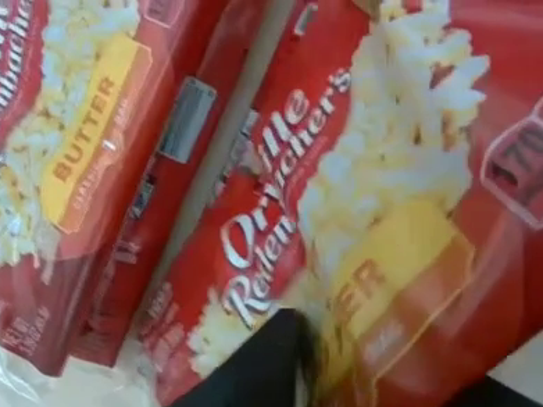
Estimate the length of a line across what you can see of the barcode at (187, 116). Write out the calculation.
Actual size ≈ 2.3 cm
Edge pixels: (170, 158), (202, 84)
Apparent size = √((202 − 170)² + (158 − 84)²) = 81 px
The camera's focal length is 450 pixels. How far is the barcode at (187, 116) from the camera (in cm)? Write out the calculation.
Distance from the camera = focal length × actual size ÷ apparent size = 450 × 2.3 ÷ 81 = 12.8 cm
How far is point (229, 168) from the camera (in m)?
0.13
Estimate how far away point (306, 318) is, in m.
0.10
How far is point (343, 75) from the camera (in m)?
0.10
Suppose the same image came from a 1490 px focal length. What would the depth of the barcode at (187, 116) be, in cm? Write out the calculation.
Distance from the camera = focal length × actual size ÷ apparent size = 1490 × 2.3 ÷ 81 = 42.3 cm
